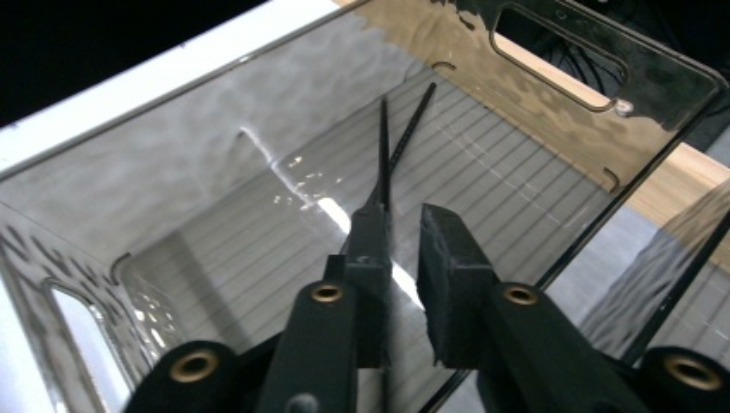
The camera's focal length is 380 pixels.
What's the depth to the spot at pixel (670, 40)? 115.0 centimetres
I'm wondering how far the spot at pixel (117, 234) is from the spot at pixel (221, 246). 5.0 centimetres
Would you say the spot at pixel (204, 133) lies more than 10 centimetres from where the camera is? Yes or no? yes
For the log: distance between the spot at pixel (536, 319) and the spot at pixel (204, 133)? 17.3 centimetres
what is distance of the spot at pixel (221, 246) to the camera 20.5 centimetres
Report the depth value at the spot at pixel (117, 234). 18.8 centimetres
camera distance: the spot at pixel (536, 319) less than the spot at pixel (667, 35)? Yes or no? yes
